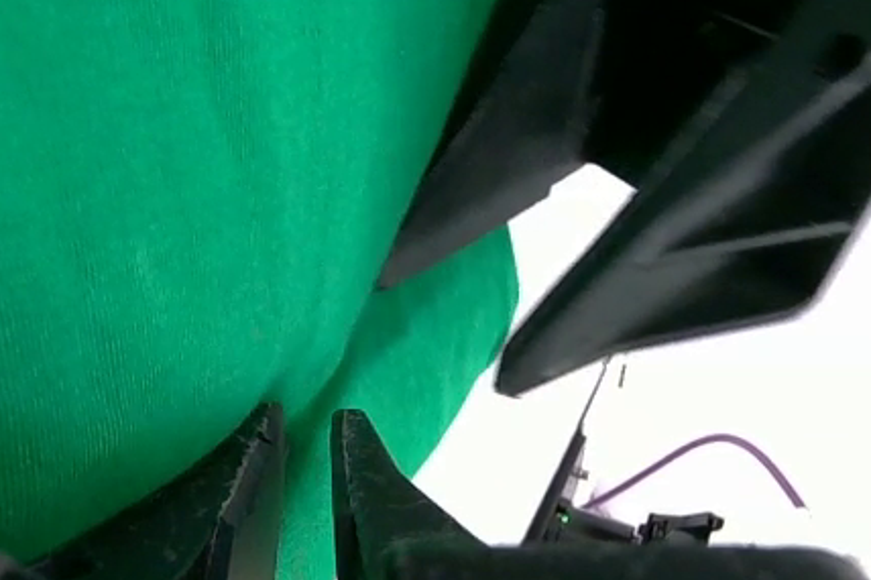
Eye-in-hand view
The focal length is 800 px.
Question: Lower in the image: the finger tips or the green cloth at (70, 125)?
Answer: In the image, the finger tips appear lower than the green cloth at (70, 125).

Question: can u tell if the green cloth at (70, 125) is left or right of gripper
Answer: The side of the gripper that the green cloth at (70, 125) is on is the left.

